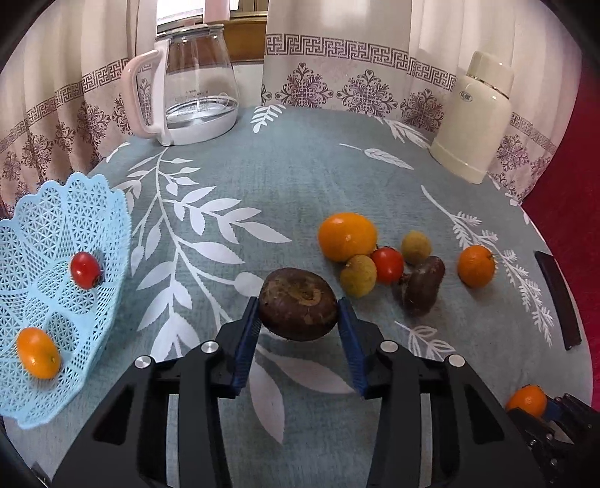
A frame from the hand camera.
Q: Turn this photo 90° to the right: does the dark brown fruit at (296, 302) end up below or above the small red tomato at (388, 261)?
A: Above.
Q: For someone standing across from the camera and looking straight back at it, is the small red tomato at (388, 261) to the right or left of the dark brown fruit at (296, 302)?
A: Left.
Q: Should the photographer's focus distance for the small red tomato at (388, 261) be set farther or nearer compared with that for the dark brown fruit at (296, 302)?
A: Farther.
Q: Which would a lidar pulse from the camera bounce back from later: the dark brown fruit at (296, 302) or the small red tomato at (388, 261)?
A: The small red tomato.
